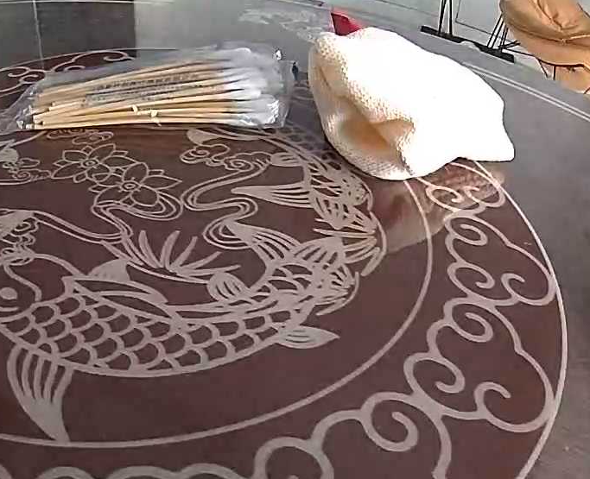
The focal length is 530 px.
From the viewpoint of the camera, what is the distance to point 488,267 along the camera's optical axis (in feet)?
0.68

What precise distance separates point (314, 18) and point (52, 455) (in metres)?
0.44

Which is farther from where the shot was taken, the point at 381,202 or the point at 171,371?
the point at 381,202

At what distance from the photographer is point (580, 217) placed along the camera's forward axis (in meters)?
0.26

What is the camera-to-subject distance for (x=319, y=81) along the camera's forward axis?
23.0cm

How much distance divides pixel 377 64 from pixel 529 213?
0.10 m

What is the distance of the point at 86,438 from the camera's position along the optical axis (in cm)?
12.4

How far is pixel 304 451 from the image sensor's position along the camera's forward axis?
13.2 cm

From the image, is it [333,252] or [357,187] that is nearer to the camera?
[333,252]

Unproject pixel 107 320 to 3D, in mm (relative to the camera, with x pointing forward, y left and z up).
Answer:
(157, 58, -24)

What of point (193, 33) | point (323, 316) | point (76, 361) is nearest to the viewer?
point (76, 361)

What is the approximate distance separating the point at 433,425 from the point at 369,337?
36mm

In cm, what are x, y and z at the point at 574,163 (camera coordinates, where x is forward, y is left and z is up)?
(31.3, -18.2, 6.0)

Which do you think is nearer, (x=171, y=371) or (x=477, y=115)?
(x=171, y=371)

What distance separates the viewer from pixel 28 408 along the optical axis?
128 millimetres

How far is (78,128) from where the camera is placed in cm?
25.2

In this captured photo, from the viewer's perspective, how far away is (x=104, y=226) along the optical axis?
0.19 meters

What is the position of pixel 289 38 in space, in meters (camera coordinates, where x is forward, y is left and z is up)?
(0.400, -0.002, 0.160)

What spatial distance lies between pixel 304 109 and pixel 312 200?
3.59 inches

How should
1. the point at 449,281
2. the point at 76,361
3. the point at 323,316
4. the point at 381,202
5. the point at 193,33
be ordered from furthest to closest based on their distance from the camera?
1. the point at 193,33
2. the point at 381,202
3. the point at 449,281
4. the point at 323,316
5. the point at 76,361

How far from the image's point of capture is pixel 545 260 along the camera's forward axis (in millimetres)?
220

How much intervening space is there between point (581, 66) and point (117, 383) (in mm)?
1742

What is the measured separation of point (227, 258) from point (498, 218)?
131mm
